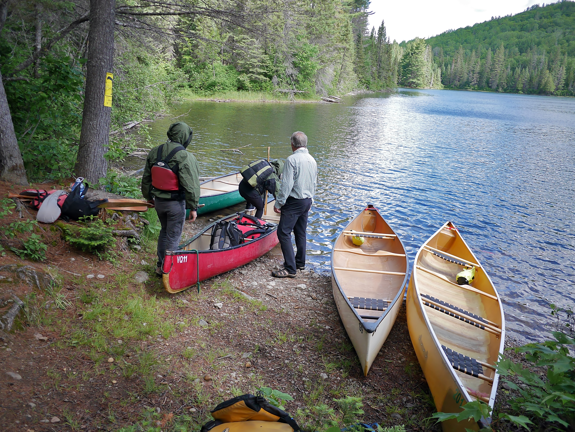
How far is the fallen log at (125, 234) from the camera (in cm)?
448.0
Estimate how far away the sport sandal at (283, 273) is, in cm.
578.0
